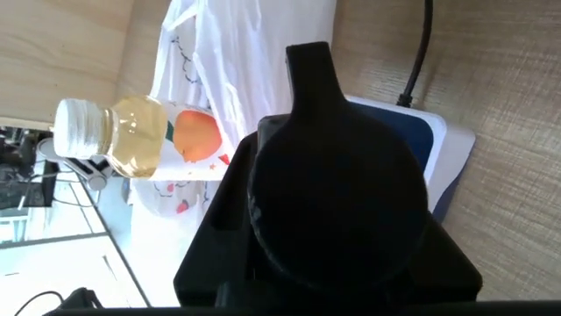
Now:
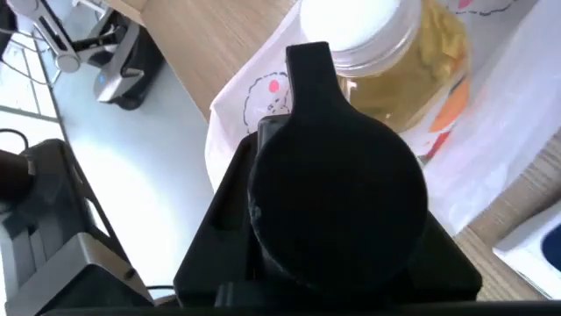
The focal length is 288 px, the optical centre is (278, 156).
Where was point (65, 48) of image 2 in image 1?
[91, 172]
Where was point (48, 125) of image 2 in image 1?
[101, 240]
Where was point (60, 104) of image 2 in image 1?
[106, 219]
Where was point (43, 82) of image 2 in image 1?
[89, 205]
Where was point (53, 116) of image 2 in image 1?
[103, 230]
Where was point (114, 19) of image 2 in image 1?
hidden
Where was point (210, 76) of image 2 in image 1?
hidden
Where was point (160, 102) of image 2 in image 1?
hidden
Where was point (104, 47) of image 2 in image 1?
hidden
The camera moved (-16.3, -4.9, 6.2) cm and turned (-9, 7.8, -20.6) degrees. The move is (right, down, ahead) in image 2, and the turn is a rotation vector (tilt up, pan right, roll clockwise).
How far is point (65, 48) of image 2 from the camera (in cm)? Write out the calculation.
Same point in image 1: (91, 172)
Lens distortion: small
Without the rotation = (91, 172) rotated by (9, -7.8, 20.6) degrees = (41, 43)
Parallax in x = 41 - 65 = -24 px
Pixels from centre = 41 - 278 = -237 px
Depth = (focal length * move right - pixels from centre * move ahead) / parallax = (288 * (-16.3) - (-237) * 6.2) / (-24) = (-4694.4 - (-1469.4)) / (-24) = -3225 / (-24) = 134.4 cm
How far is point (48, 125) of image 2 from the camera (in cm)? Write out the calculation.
Same point in image 1: (101, 240)
Lens distortion: small
Without the rotation = (101, 240) rotated by (9, -7.8, 20.6) degrees = (33, 120)
Parallax in x = 33 - 48 = -15 px
Pixels from centre = 33 - 278 = -245 px
Depth = (focal length * move right - pixels from centre * move ahead) / parallax = (288 * (-16.3) - (-245) * 6.2) / (-15) = (-4694.4 - (-1519)) / (-15) = -3175.4 / (-15) = 211.7 cm
